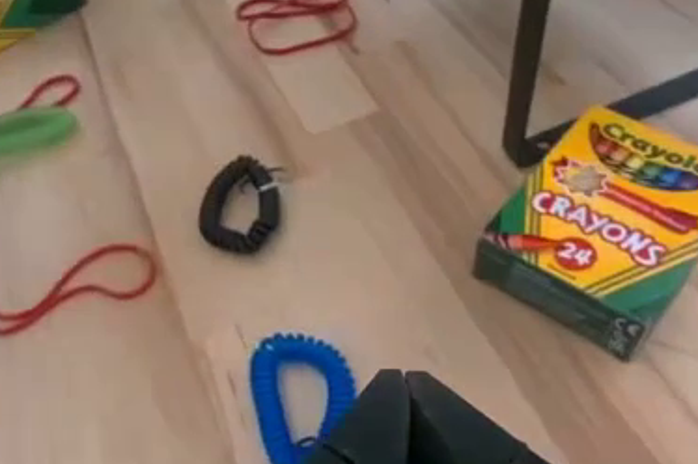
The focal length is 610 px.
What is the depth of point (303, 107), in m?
0.336
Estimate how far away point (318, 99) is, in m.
0.338
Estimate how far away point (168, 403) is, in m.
0.244
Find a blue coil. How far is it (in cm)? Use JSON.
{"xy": [288, 349], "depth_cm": 24.6}
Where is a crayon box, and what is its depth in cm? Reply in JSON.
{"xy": [590, 246], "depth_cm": 23.2}
